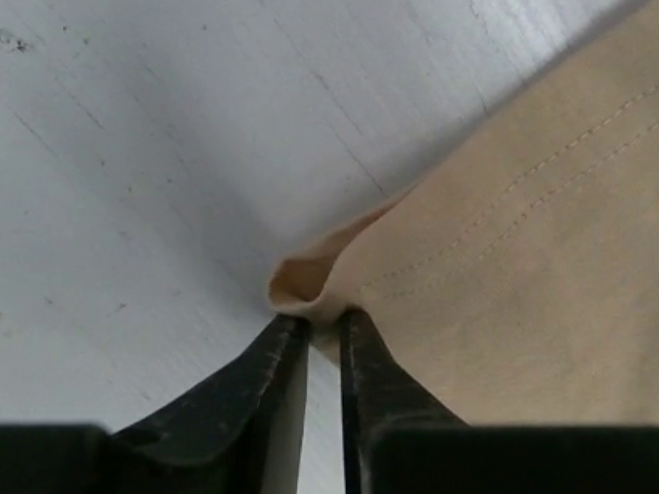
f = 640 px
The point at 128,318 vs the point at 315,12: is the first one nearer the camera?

no

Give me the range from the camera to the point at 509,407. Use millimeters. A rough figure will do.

Measured from the camera, the point at 509,407 is 155 mm away.

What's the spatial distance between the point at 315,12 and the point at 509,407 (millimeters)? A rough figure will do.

Straight-line distance, the point at 315,12 to the point at 509,407: 103 mm.

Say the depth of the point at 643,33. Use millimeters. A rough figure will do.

The estimated depth of the point at 643,33 from the camera is 114 mm.

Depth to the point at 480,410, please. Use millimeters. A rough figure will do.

The z-distance from the camera to the point at 480,410 is 156 mm.

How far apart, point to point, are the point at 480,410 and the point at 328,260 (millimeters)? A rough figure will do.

The distance from the point at 480,410 to the point at 328,260 is 55 mm.

